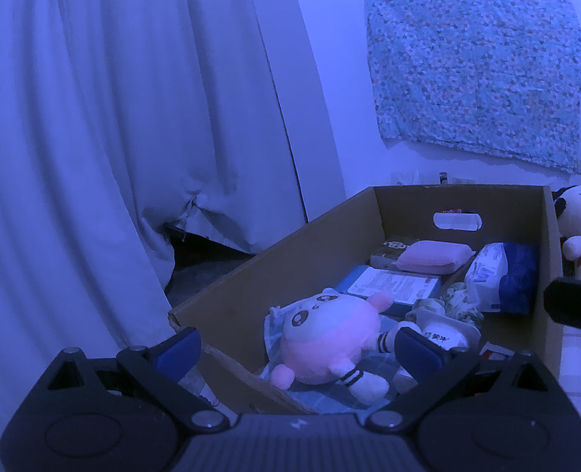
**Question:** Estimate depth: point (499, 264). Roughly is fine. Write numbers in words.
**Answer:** Twenty-seven centimetres.

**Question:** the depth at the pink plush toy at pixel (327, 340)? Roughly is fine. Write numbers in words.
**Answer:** Twenty-two centimetres.

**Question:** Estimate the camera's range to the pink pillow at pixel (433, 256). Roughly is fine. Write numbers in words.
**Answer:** Thirty-four centimetres.

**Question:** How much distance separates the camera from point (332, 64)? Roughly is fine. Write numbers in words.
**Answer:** One hundred forty-five centimetres.

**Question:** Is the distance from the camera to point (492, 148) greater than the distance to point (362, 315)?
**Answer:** Yep.

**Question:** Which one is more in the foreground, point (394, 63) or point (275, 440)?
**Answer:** Point (275, 440).

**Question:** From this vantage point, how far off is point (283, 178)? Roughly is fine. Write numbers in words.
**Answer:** One hundred sixty-three centimetres.

